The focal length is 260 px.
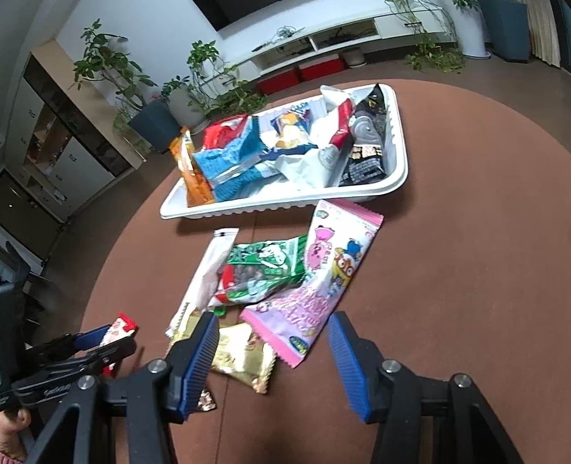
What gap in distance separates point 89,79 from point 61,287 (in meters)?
2.110

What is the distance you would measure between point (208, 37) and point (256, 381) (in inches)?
89.00

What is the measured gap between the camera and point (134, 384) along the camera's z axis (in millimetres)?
58

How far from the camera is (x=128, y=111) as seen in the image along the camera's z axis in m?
1.971

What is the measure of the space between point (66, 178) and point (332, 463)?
161.21 inches

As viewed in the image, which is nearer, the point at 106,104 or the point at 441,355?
the point at 441,355

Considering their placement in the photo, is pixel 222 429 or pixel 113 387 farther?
pixel 222 429

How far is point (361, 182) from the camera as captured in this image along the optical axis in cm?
18.3

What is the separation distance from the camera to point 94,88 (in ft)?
5.871

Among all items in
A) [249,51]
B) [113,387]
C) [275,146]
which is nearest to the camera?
[113,387]

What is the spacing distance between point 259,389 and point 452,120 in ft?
0.985

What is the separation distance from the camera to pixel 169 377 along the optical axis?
0.217ft

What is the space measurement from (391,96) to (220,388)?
0.993ft

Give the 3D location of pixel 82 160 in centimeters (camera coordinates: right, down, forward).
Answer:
(-249.0, -96.0, 236.4)

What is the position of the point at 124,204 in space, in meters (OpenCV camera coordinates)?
(-1.434, -0.280, 1.973)

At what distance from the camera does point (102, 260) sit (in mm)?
1576

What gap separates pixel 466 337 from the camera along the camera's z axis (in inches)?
4.19

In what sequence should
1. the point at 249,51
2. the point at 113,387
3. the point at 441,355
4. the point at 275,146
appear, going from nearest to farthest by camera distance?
1. the point at 113,387
2. the point at 441,355
3. the point at 275,146
4. the point at 249,51

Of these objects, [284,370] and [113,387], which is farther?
[284,370]

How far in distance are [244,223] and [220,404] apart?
162 millimetres

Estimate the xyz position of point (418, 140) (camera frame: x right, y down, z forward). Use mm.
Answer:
(129, -91, 214)

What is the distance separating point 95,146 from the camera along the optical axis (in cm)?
223.4

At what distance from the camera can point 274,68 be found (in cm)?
163.2
